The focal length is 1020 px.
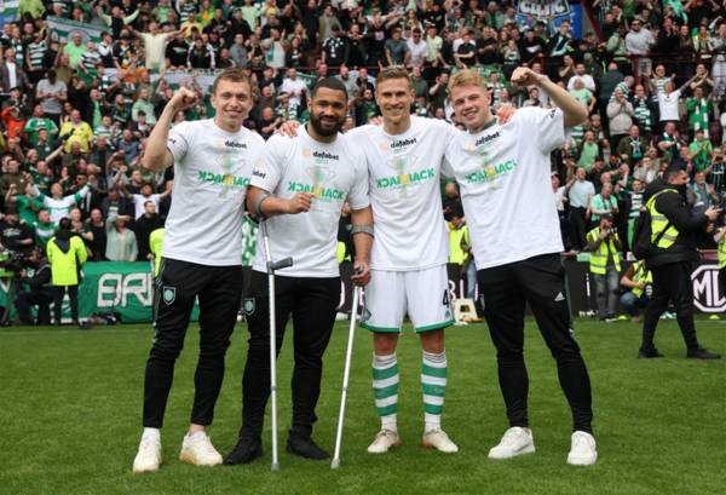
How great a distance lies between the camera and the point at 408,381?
1002 centimetres

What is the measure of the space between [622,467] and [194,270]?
2911 mm

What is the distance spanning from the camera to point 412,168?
22.6ft

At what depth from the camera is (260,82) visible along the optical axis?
23.8 m

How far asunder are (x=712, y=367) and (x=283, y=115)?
1399cm

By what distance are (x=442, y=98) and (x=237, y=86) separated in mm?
17611

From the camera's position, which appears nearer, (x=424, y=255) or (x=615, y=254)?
(x=424, y=255)

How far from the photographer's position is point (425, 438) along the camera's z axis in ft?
22.7

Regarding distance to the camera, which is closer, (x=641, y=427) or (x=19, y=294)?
(x=641, y=427)

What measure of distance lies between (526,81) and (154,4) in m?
22.7

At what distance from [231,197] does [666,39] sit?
2201cm

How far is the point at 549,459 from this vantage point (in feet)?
21.0

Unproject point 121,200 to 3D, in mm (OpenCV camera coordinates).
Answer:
(-4863, -951, 20500)

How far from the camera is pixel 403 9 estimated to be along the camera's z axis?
27.1m

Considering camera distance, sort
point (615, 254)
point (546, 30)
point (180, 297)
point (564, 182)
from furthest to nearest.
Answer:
1. point (546, 30)
2. point (564, 182)
3. point (615, 254)
4. point (180, 297)

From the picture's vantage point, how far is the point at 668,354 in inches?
477

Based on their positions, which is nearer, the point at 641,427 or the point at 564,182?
the point at 641,427

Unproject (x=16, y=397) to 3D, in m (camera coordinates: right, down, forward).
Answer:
(-3.20, 1.38, 9.39)

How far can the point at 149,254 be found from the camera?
1964 centimetres

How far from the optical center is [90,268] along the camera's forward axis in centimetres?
1908

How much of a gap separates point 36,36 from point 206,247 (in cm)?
1917

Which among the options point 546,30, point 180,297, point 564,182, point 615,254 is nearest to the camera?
point 180,297

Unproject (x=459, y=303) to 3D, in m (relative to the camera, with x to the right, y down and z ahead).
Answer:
(1.70, 0.99, 18.02)
